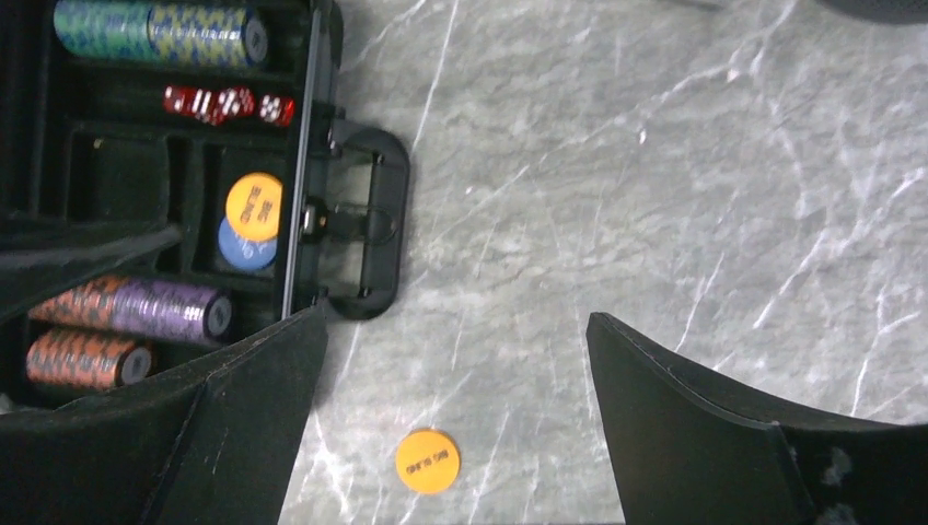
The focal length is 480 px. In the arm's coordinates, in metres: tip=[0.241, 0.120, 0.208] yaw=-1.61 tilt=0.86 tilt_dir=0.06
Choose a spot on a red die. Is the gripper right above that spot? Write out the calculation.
Red die: pixel (236, 98)
Where the gripper would land: (498, 282)
Gap right in the picture ≈ -0.183 m
Gap up in the picture ≈ 0.132 m
Picture right, in the arm's axes = (cos(yaw), sin(yaw)) = (cos(-1.61), sin(-1.61)) = (-0.039, -0.999)
Picture up, in the arm's axes = (-sin(yaw), cos(yaw)) = (0.999, -0.039)
Move = gap right · picture right + gap up · picture up = -0.183 · (-0.039, -0.999) + 0.132 · (0.999, -0.039) = (0.139, 0.178) m
New position = tip + move = (0.241, 0.120) + (0.139, 0.178) = (0.380, 0.298) m
Distance to move = √(0.139² + 0.178²) = 0.226 m
Lined up (within 0.02 m)? 0.226 ≥ 0.02, so no
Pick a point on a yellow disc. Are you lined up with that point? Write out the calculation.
Yellow disc: pixel (427, 453)
Where the gripper would land: (498, 282)
Gap right in the picture ≈ -0.053 m
Gap up in the picture ≈ -0.127 m
Picture right, in the arm's axes = (cos(yaw), sin(yaw)) = (cos(-1.61), sin(-1.61)) = (-0.039, -0.999)
Picture up, in the arm's axes = (-sin(yaw), cos(yaw)) = (0.999, -0.039)
Move = gap right · picture right + gap up · picture up = -0.053 · (-0.039, -0.999) + (-0.127) · (0.999, -0.039) = (-0.125, 0.058) m
New position = tip + move = (0.241, 0.120) + (-0.125, 0.058) = (0.116, 0.178) m
Distance to move = √((-0.125)² + 0.058²) = 0.138 m
Lined up (within 0.02 m)? 0.138 ≥ 0.02, so no
